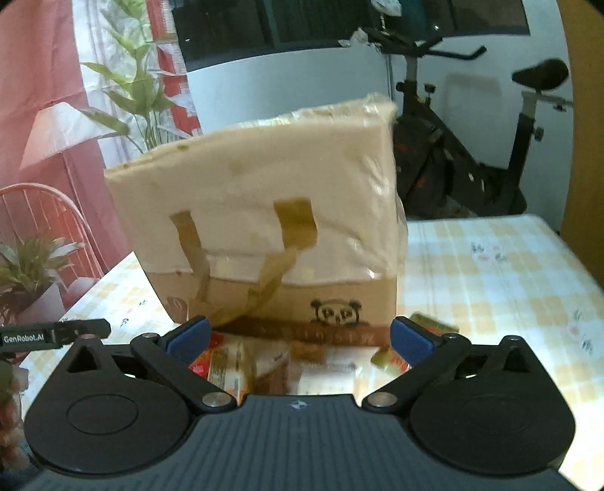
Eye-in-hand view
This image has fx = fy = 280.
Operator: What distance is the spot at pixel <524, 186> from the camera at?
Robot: 94.7 centimeters from the camera.
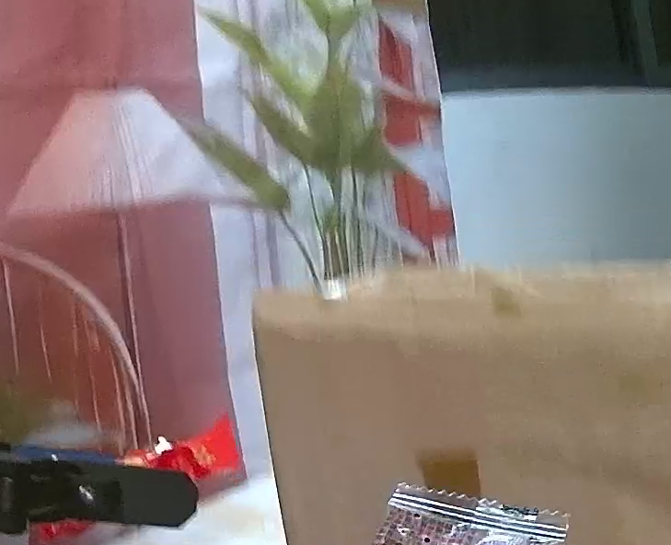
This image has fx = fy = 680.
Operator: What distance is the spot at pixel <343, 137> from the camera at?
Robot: 84.5 centimeters from the camera.
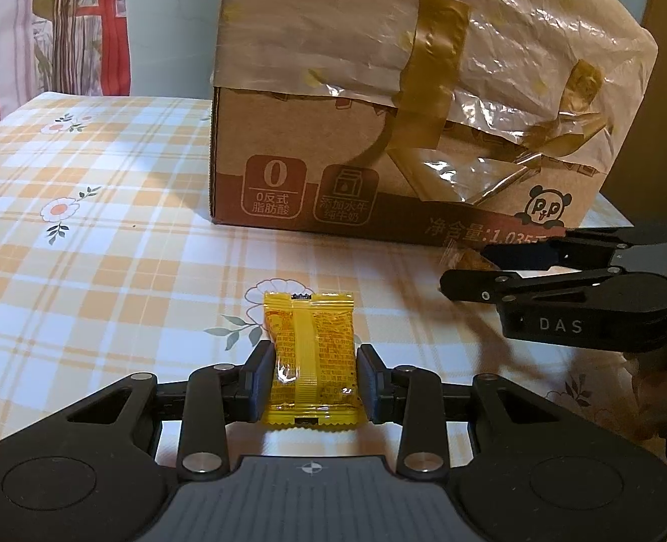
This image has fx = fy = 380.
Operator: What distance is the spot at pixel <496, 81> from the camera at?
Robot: 17.9 centimeters from the camera.
